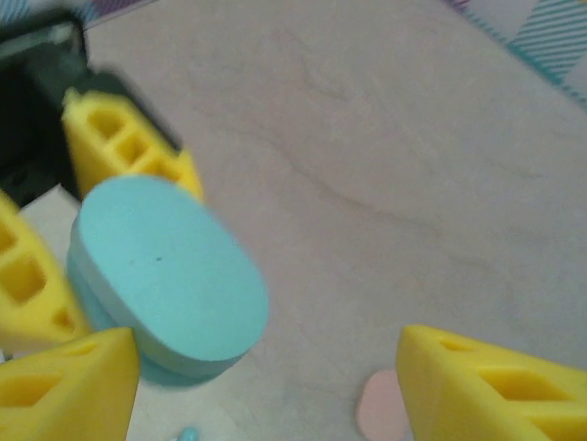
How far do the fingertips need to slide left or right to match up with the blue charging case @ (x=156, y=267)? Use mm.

Close to 29 millimeters to the left.

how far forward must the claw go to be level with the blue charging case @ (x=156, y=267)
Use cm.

1.7 centimeters more.

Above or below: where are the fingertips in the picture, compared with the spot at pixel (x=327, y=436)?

In the picture, the fingertips are above the spot at pixel (x=327, y=436).

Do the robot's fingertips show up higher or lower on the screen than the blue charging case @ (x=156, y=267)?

In the picture, the robot's fingertips appear lower than the blue charging case @ (x=156, y=267).

